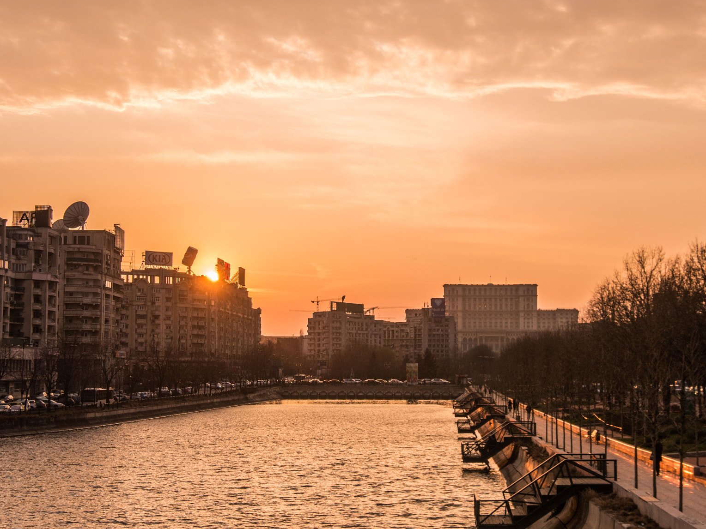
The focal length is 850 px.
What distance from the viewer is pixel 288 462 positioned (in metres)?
62.3

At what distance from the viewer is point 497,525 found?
3048cm

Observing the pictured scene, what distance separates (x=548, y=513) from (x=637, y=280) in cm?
4455

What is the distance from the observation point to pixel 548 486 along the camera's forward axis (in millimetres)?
33102

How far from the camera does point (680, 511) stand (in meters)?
23.2

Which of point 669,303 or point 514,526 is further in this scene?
point 669,303

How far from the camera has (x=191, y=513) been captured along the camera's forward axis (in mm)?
40891

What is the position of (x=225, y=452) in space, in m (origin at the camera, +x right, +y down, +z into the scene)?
(-10.23, 15.07, 69.27)

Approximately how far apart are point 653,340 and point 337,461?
25.7 meters

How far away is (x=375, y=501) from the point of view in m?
43.5

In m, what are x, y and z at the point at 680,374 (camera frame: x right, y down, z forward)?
(21.07, 7.05, 54.25)

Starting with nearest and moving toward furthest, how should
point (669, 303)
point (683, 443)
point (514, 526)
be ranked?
point (514, 526) < point (683, 443) < point (669, 303)

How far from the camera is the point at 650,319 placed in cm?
5709

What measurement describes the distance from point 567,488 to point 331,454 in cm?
3837

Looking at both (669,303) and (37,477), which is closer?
(37,477)

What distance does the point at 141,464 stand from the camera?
196 feet

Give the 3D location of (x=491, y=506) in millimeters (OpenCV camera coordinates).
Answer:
(6560, 11447, 40428)

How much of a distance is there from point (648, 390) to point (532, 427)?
83.3 ft

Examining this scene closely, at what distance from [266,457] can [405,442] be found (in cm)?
1653

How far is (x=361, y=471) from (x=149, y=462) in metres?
15.5

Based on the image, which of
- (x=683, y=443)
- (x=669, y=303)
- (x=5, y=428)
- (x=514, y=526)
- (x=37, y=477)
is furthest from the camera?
(x=5, y=428)

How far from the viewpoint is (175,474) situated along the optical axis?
5494 cm

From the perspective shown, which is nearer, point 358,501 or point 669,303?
point 358,501
